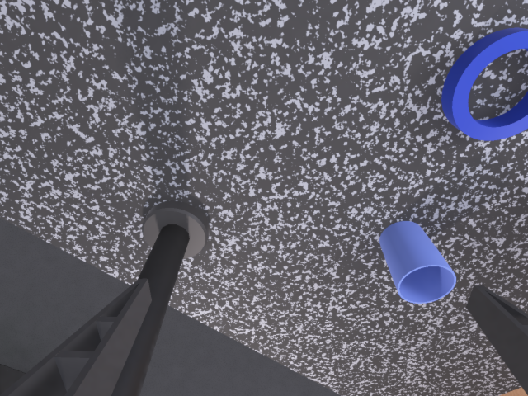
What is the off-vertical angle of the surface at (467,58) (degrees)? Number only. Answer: 1
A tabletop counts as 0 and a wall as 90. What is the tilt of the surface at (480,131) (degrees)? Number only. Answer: 0
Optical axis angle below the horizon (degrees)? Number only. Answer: 57
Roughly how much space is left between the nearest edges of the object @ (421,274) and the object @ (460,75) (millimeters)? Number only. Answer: 131
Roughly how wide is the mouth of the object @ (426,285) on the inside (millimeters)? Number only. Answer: 62
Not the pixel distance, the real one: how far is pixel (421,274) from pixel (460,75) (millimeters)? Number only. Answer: 251
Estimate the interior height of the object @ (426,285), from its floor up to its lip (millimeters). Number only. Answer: 81
